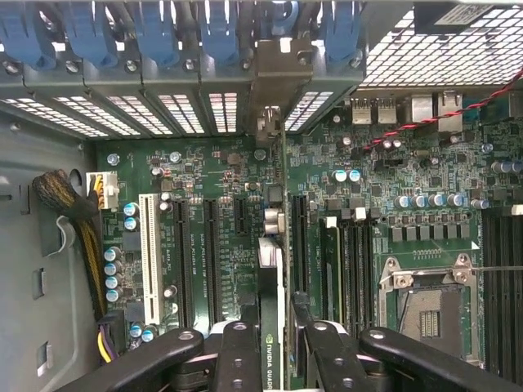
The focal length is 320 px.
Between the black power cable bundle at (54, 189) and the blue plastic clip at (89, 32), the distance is 84mm.
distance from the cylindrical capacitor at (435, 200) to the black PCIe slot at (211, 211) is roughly 161mm
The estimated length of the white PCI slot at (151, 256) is 85mm.
